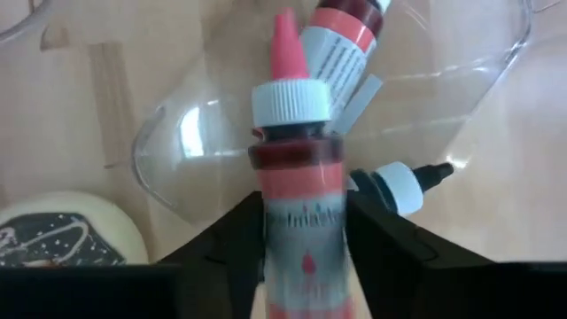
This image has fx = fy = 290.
To be in the horizontal centre of the wrist-camera image, the white cap at (396,174) would need to be nudged to the left.
The pink food-colouring bottle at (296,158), when compared with the white cap at (396,174) in the photo, sits on the left.
the depth move for the pink food-colouring bottle to reach the white cap at (396,174), relative to the camera, is farther
